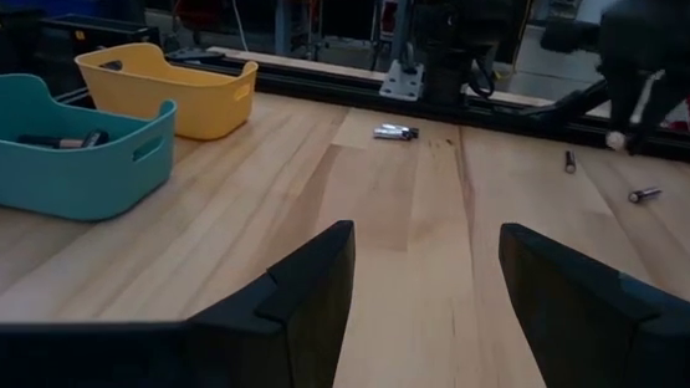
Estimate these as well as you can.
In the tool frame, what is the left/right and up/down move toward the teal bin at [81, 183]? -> Go 20.3 centimeters left and 3.8 centimeters down.
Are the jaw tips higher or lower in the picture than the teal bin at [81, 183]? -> In the picture, the jaw tips appear lower than the teal bin at [81, 183].
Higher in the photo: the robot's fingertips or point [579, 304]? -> The robot's fingertips are higher in the photo.
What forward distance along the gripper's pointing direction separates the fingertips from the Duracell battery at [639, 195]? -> Something like 27.0 centimeters.
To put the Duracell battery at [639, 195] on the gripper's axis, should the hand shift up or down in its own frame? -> It's down in the gripper's frame.
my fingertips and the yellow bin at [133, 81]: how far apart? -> About 35.9 centimeters straight-line.
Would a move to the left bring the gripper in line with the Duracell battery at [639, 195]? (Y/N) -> N
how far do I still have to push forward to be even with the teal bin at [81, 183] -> About 13.4 centimeters, forward only.
